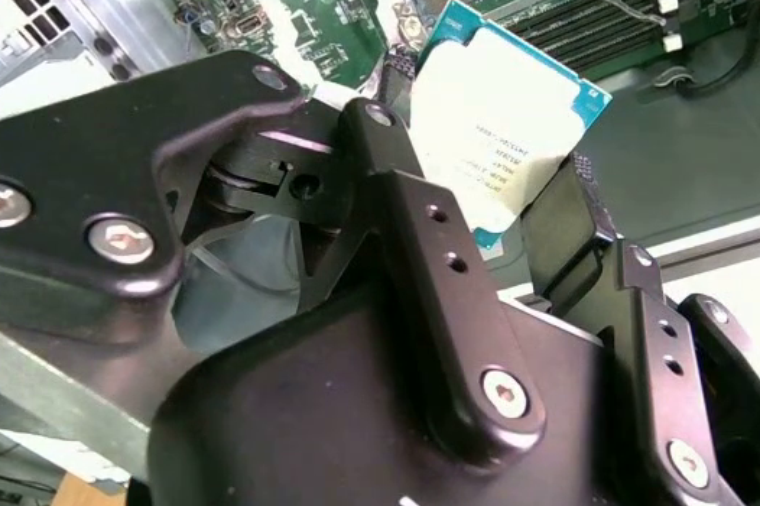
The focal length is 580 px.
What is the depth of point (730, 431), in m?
0.095
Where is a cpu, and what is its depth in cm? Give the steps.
Pixel: (512, 93)
Endpoints: (412, 89), (550, 175)
Size in the image = √((550 − 412)² + (175 − 89)²) = 163 px
Actual size ≈ 3.9 cm
Depth = focal length × actual size / size in the image = 580 × 3.9 / 163 = 13.9 cm
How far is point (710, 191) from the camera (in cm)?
23.3
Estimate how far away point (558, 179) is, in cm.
13.8
